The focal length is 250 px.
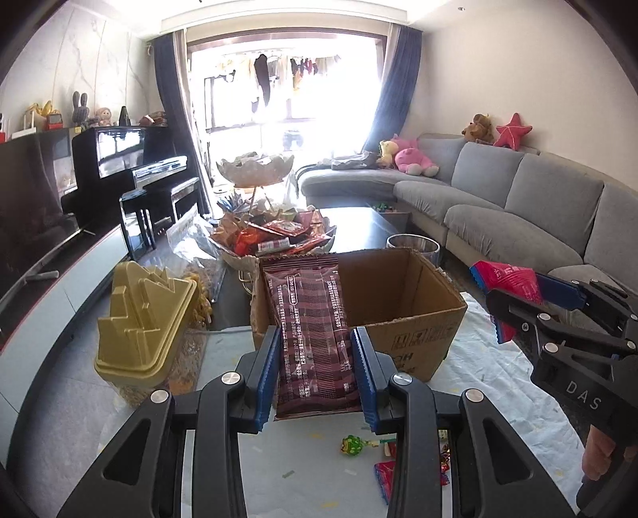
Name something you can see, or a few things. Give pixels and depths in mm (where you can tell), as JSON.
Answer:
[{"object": "cardboard box", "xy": [414, 314]}, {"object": "long maroon packet", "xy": [309, 330], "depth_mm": 122}, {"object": "tabletop", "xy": [490, 370], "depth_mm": 304}]

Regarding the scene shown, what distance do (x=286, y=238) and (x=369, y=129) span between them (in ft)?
8.081

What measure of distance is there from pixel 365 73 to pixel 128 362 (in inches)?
159.59

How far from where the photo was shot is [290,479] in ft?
0.653

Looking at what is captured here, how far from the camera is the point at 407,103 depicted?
2210mm

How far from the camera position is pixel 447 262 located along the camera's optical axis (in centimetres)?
139.3

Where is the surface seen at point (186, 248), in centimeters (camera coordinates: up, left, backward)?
(4.9, 27.4, -46.4)

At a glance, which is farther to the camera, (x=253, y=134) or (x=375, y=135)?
(x=253, y=134)

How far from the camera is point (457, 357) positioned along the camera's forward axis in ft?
1.118

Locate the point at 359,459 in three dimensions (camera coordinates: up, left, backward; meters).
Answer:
(-0.219, -0.051, -0.221)

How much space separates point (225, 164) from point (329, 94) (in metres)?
3.195

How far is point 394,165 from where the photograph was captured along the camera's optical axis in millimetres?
2252

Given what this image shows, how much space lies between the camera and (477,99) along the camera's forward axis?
147.9 cm

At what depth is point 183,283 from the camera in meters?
0.347

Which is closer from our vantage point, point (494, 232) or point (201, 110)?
point (494, 232)

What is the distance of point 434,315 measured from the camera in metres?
0.224

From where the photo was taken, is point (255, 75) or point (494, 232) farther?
point (255, 75)

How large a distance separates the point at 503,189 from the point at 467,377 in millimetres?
1624
